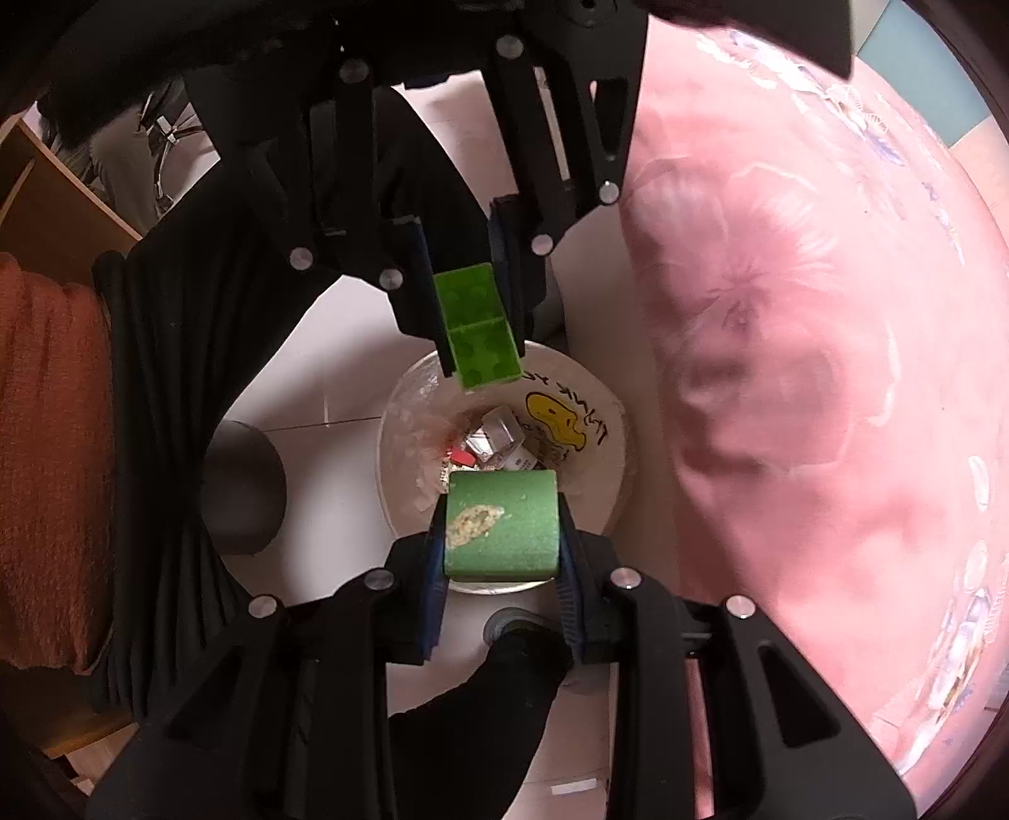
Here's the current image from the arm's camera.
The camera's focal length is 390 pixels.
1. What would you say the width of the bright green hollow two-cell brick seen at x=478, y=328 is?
About 21mm
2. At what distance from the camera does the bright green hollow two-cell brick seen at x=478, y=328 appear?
About 129mm
